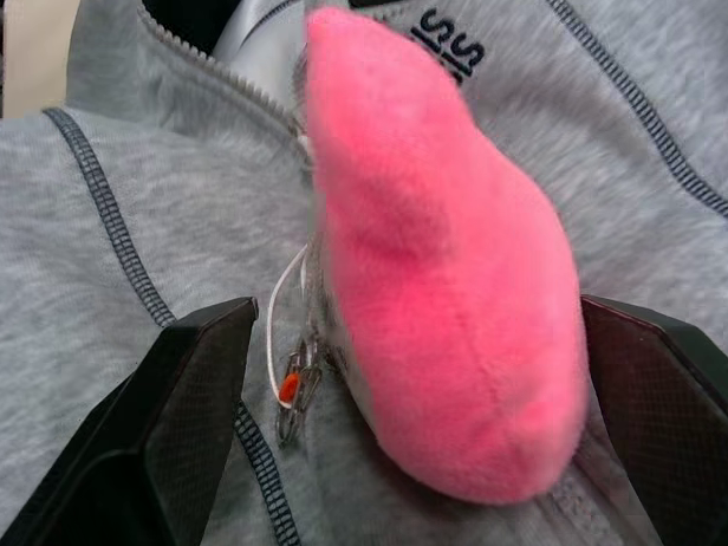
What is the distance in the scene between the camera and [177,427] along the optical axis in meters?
0.063

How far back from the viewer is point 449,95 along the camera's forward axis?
0.242ft

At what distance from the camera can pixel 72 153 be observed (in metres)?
0.134

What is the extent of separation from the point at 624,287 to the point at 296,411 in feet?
0.291

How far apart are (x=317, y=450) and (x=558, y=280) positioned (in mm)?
64

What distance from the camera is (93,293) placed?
120 mm

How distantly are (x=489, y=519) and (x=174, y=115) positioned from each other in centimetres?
17.6

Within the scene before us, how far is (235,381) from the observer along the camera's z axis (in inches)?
3.36

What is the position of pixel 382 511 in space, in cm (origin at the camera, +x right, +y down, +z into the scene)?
(0.4, 4.9, 9.6)

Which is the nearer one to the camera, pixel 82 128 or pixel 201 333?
pixel 201 333

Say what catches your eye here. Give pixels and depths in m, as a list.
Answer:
- zipper (213, 70): 0.169 m

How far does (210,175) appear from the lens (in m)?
0.154

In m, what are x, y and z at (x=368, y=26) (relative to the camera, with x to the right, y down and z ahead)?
(0.001, -0.038, 0.071)

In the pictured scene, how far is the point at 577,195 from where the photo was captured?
144 millimetres

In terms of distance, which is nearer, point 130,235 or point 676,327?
point 676,327

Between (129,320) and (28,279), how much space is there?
25 mm

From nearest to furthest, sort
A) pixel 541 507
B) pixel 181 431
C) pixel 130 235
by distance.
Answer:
pixel 181 431 < pixel 541 507 < pixel 130 235

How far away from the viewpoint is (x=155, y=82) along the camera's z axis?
0.181 metres
